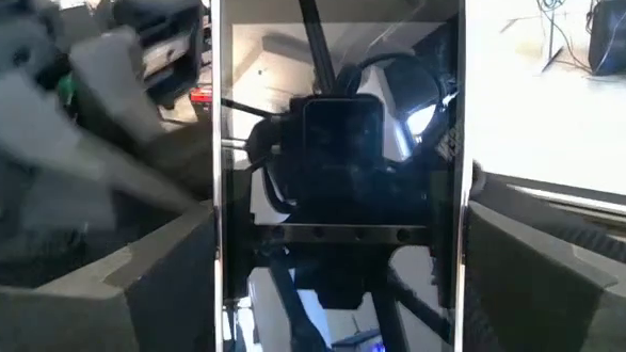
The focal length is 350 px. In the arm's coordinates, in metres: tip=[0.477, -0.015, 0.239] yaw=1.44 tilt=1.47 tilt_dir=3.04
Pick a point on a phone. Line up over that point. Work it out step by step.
Phone: pixel (342, 128)
Where the gripper would land: (346, 228)
Offset right in the image ≈ 0.007 m
Offset up in the image ≈ 0.016 m
Image right, in the arm's axes = (cos(yaw), sin(yaw)) = (cos(1.44), sin(1.44)) = (0.130, 0.991)
Image up, in the arm's axes = (-sin(yaw), cos(yaw)) = (-0.991, 0.130)
Move = offset right × image right + offset up × image up = 0.007 × (0.130, 0.991) + 0.016 × (-0.991, 0.130) = (-0.015, 0.009) m
New position = tip + move = (0.477, -0.015) + (-0.015, 0.009) = (0.462, -0.006) m
Length of the move = √((-0.015)² + 0.009²) = 0.017 m
Lined up before the move (within 0.02 m)? 0.017 < 0.02, so yes
